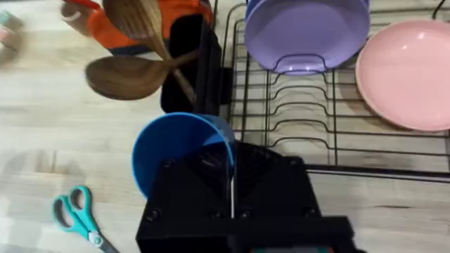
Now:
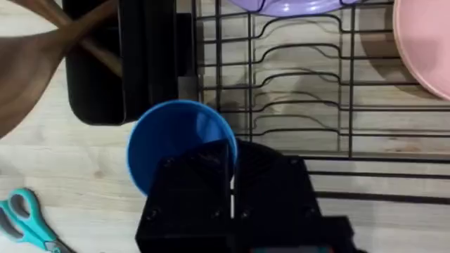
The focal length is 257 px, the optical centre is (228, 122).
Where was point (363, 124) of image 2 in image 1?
[345, 145]
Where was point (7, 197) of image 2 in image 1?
[68, 192]
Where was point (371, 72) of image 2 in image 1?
[347, 109]
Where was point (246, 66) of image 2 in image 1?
[264, 102]
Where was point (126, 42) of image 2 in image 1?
[200, 69]
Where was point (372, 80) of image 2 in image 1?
[348, 114]
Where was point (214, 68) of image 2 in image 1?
[241, 102]
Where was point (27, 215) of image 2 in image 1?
[81, 207]
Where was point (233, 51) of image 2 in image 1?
[255, 93]
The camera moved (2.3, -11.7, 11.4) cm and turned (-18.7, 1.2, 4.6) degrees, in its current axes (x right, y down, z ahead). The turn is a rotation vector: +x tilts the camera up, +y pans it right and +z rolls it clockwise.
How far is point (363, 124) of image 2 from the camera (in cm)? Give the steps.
In image 1: (345, 145)
Lens distortion: small
Corrected for the turn = (345, 145) rotated by (18.7, -1.2, -4.6) degrees = (340, 51)
Shift in y = 51 - 124 = -73 px
Pixels from centre = 51 - 122 = -71 px
Depth = (focal length · move down - pixels from centre · move ahead) / shift = (257 · (-11.7) - (-71) · 11.4) / (-73) = (-3006.9 - (-809.4)) / (-73) = -2197.5 / (-73) = 30.1 cm
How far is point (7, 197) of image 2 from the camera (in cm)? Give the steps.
In image 1: (68, 192)
Lens distortion: small
Corrected for the turn = (68, 192) rotated by (18.7, -1.2, -4.6) degrees = (70, 119)
Shift in y = 119 - 197 = -78 px
Pixels from centre = 119 - 122 = -3 px
Depth = (focal length · move down - pixels from centre · move ahead) / shift = (257 · (-11.7) - (-3) · 11.4) / (-78) = (-3006.9 - (-34.2)) / (-78) = -2972.7 / (-78) = 38.1 cm
